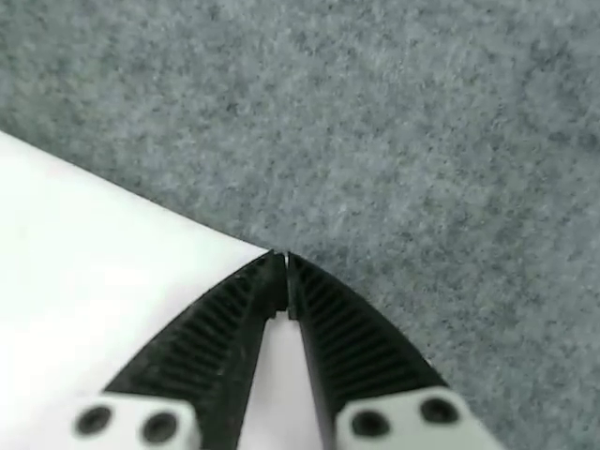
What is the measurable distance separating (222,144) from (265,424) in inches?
3.37

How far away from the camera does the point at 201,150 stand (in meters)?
0.122

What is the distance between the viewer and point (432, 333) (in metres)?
0.140

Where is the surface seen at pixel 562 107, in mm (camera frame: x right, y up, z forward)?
(88, 37, 140)

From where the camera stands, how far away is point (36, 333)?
4.64 inches

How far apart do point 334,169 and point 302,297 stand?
0.133 feet

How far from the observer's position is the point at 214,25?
0.390 feet

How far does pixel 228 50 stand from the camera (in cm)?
12.0

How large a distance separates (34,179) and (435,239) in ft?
0.388

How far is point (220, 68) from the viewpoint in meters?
0.120

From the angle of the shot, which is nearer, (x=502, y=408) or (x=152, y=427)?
(x=152, y=427)

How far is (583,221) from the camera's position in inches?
5.74

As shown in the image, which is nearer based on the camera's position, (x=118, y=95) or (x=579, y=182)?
(x=118, y=95)

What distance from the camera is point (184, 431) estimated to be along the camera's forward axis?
0.071 meters

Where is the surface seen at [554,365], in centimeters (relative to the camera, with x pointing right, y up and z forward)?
(9.1, -5.1, 14.9)

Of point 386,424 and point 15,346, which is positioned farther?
point 15,346

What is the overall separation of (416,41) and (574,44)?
0.055 meters
